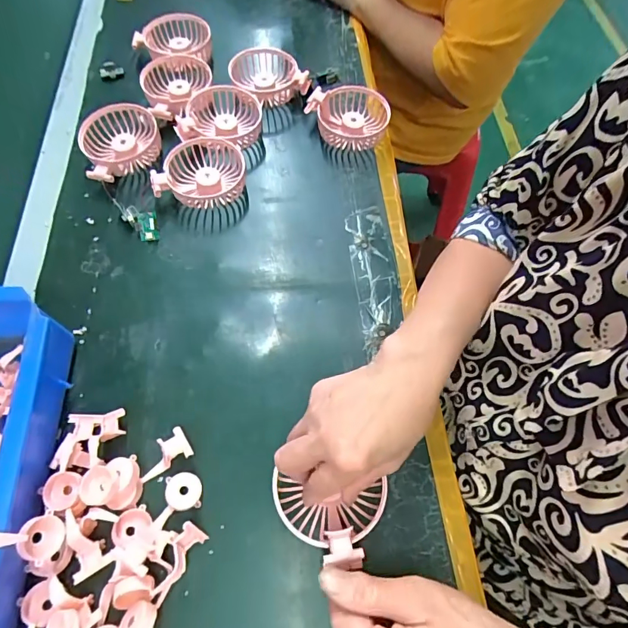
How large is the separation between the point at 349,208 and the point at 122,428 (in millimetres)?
329

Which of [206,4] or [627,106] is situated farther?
[206,4]

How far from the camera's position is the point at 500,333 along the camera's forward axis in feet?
1.072

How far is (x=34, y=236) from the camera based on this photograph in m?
0.462

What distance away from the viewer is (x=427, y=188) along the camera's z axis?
1.358 metres

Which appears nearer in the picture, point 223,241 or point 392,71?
point 223,241

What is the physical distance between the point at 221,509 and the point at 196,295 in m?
0.208

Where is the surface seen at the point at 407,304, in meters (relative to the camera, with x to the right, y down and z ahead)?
(0.097, -0.010, 0.435)

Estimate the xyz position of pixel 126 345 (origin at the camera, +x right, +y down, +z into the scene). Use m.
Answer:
(-0.188, 0.031, 0.418)

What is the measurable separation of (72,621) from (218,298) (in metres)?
0.284

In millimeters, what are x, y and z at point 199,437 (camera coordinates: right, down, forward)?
(-102, 110, 373)

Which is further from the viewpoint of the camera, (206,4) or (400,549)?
(206,4)

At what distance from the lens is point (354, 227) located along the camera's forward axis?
0.477 metres

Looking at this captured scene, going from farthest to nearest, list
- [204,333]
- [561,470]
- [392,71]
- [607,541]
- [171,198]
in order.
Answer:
[392,71]
[171,198]
[204,333]
[561,470]
[607,541]

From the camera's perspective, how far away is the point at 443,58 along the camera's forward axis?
55.1 cm

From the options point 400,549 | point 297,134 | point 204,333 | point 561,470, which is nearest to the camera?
point 561,470

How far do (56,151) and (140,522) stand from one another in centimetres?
46.3

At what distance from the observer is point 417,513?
35.1 centimetres

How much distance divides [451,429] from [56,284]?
0.426 m

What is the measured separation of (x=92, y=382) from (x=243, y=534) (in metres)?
0.199

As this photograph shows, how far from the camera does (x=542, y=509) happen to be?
0.927ft

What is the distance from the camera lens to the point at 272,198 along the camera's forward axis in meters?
0.489

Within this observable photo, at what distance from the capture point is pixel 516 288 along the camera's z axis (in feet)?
1.012
